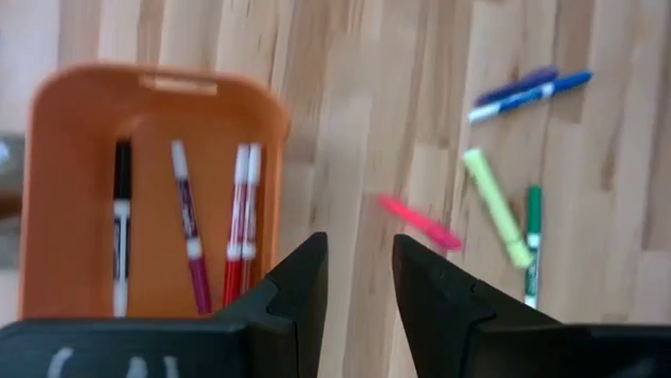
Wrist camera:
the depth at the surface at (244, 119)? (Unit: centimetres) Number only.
27.2

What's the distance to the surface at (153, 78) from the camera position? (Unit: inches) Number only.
8.3

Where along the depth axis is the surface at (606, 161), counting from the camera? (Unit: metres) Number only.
0.354

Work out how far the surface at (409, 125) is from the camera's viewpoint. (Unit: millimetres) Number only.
315

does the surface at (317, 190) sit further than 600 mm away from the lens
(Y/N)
N

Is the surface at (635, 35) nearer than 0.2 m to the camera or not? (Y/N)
N

